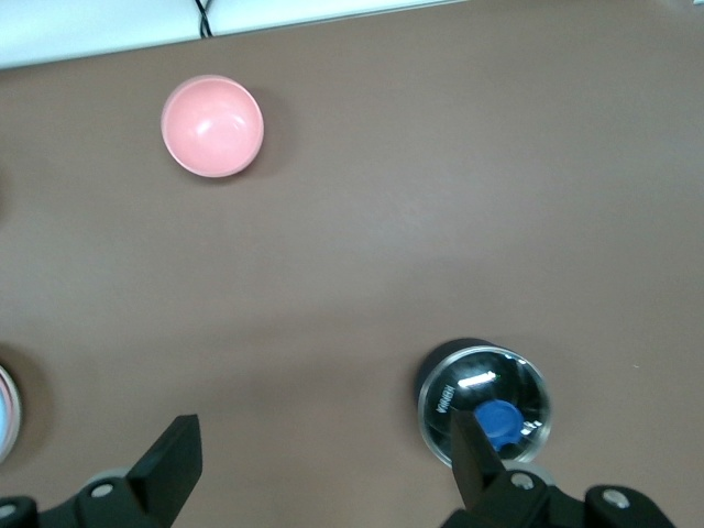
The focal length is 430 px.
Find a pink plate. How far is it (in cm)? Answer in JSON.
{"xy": [211, 116], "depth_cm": 61.4}
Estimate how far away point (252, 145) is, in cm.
61.2
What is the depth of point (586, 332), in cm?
63.5
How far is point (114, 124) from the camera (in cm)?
62.8
